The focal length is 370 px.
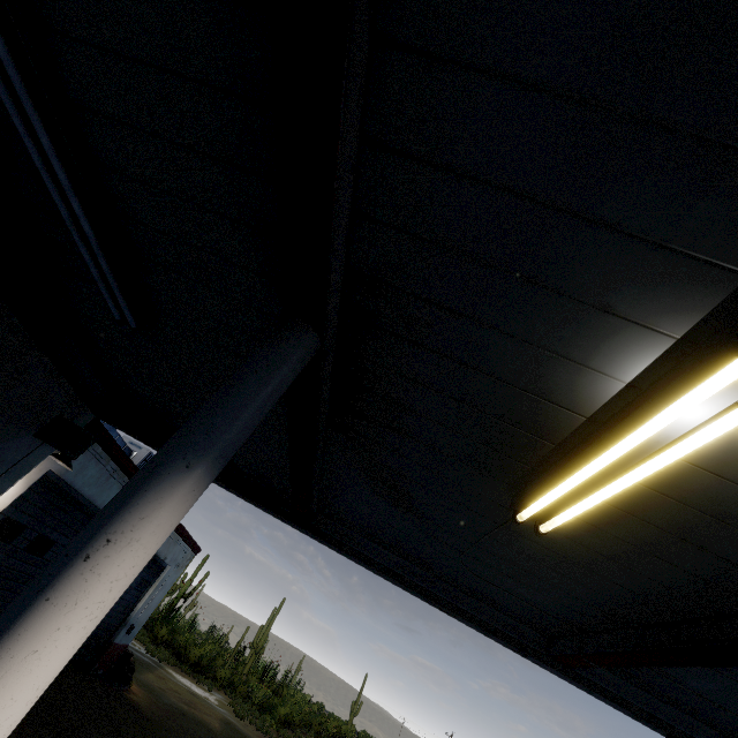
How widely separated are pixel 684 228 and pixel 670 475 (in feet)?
4.87

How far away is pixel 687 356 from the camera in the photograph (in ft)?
5.21

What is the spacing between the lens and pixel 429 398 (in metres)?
2.56

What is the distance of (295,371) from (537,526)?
2.11m

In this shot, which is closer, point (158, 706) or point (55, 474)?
point (55, 474)

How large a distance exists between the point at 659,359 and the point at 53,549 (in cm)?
1077

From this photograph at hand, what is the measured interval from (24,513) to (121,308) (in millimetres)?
6193

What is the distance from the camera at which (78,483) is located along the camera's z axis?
293 inches

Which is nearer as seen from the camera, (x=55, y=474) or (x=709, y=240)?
(x=709, y=240)

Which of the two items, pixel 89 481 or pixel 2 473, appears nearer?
pixel 2 473

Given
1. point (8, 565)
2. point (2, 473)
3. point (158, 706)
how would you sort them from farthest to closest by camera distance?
point (158, 706), point (8, 565), point (2, 473)

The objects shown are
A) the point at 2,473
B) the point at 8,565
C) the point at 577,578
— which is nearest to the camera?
the point at 577,578

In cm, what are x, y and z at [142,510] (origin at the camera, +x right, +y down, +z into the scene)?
(-90, 56, 146)

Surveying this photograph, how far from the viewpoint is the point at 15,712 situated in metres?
1.14

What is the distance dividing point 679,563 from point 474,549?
1.77 metres

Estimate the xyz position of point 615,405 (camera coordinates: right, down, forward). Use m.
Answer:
(1.30, 0.19, 1.95)

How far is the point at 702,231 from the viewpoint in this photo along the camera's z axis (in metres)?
1.31

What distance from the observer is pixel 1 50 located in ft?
6.04

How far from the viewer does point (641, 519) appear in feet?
8.08

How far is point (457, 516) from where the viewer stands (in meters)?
3.56

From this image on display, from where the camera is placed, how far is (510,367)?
6.81ft

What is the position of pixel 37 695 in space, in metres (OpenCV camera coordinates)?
(-1.07, 1.06, 1.20)

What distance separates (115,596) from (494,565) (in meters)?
3.68
